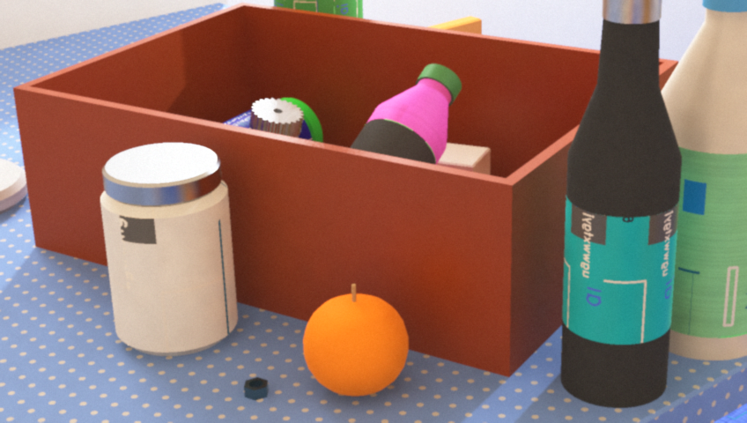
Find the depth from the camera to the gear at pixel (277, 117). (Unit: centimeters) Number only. 97.9
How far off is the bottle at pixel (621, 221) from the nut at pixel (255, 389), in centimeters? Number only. 22.6
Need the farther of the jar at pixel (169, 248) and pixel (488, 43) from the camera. pixel (488, 43)
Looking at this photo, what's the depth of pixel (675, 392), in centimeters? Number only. 74.3
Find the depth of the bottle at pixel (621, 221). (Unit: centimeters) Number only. 68.5
